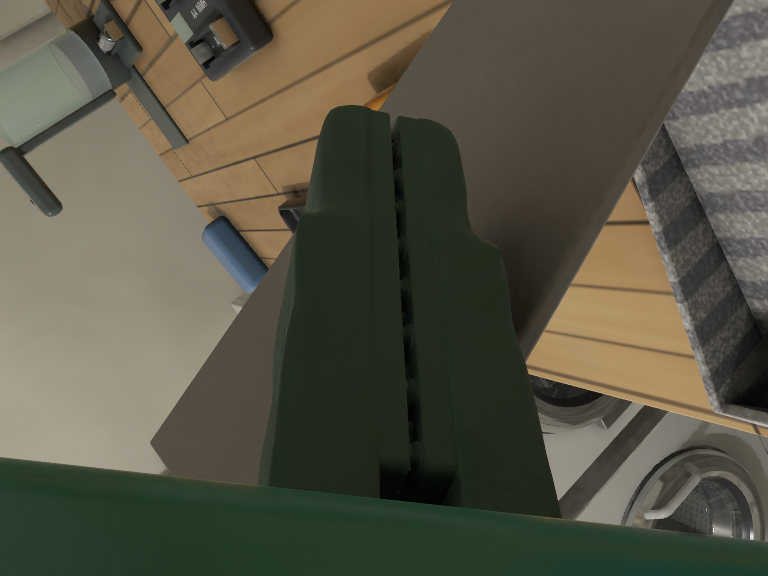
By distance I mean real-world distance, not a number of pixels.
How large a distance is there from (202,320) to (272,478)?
1.72m

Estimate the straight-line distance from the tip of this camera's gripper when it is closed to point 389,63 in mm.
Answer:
282

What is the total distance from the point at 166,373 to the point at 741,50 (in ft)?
5.30

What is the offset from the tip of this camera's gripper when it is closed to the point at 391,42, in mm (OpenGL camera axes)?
(5, 99, -252)

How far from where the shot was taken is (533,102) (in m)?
0.15

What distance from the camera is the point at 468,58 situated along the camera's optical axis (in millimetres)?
198

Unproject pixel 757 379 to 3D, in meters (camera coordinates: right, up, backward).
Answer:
(0.165, -0.040, -0.320)

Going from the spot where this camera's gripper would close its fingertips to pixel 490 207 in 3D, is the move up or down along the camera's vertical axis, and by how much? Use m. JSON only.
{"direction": "down", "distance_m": 0.019}

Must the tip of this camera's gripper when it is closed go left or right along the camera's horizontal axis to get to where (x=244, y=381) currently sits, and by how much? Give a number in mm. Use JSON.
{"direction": "left", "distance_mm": 33}

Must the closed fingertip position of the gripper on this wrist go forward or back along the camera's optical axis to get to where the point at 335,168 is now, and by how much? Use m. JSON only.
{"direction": "back", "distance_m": 0.038}

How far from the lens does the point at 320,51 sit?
0.46m

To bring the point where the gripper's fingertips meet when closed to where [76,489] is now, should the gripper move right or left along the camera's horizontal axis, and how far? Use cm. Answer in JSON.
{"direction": "left", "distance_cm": 1.8}

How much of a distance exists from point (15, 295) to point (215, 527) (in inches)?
66.43

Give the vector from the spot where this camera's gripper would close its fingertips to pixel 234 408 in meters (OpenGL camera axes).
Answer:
(-0.035, -0.063, -0.032)

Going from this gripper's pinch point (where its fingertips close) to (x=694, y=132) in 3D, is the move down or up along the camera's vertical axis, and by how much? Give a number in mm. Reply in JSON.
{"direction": "up", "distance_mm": 25}

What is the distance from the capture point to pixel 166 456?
190 mm

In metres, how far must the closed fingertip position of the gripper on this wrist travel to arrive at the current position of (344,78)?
0.33

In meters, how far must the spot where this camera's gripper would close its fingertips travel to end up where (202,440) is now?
0.09

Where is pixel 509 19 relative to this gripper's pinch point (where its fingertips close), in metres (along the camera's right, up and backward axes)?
(0.034, 0.037, -0.050)

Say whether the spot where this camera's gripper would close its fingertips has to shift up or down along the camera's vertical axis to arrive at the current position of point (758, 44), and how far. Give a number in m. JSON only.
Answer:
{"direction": "up", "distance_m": 0.044}
